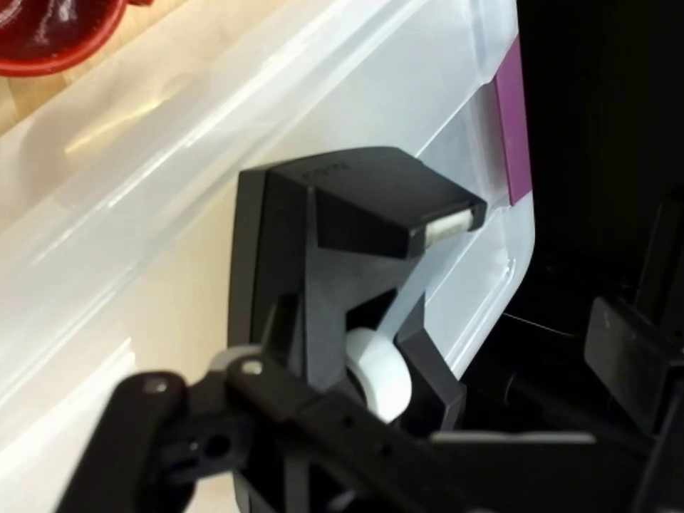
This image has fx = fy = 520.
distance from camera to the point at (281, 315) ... 0.14 m.
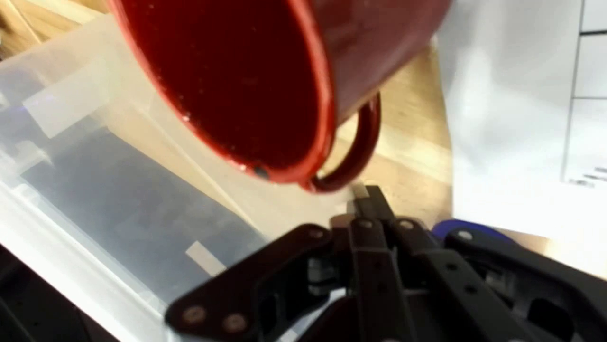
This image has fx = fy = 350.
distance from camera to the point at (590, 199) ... 0.14 m.
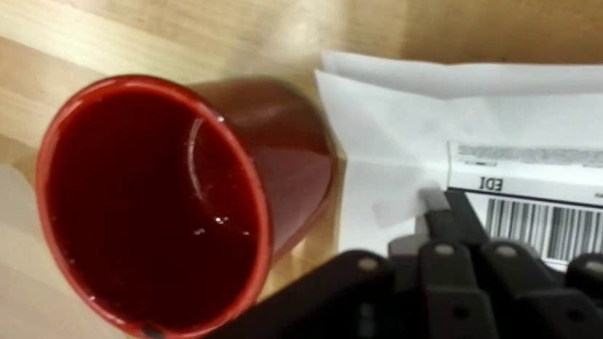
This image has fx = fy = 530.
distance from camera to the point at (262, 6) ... 0.23 m.
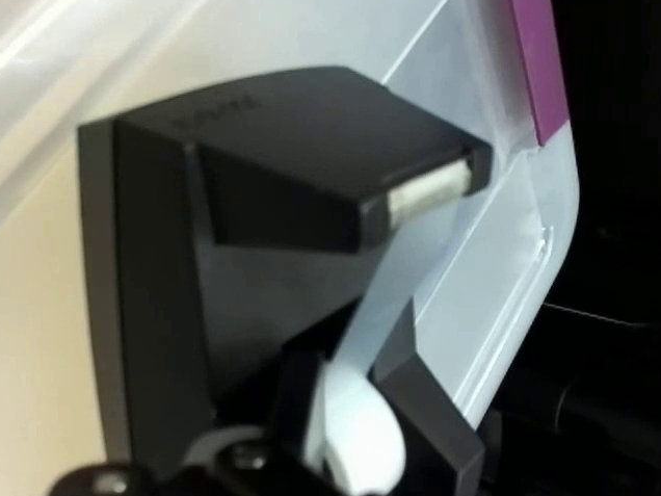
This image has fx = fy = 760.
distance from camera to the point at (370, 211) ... 0.12 m.
